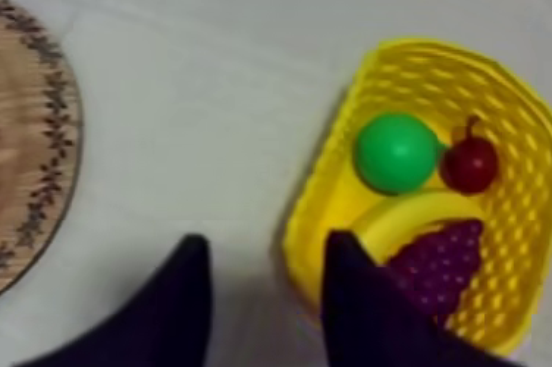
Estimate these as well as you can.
In this image, is the green fruit at (397, 150) narrower than 8cm? True or false?
True.
What's the length of the vector from the grapes at (436, 266) to the yellow basket at (449, 57), in centimeters?
15.3cm.
Tell me the distance between the banana at (422, 212) and the small red fruit at (471, 160). Use centimeters.
6.2cm.
